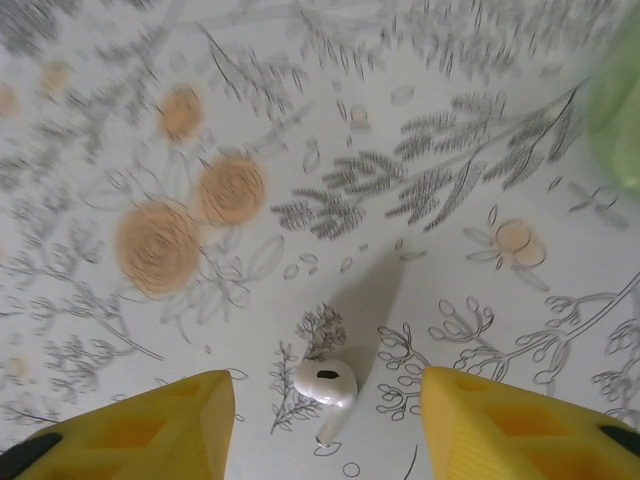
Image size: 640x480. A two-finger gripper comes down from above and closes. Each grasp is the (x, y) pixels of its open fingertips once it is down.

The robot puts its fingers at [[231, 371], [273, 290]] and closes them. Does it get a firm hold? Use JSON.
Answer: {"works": false, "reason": "misses"}

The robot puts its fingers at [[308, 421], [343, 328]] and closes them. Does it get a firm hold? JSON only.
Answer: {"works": true}

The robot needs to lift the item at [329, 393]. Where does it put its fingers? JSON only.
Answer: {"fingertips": [[311, 424], [347, 328]]}

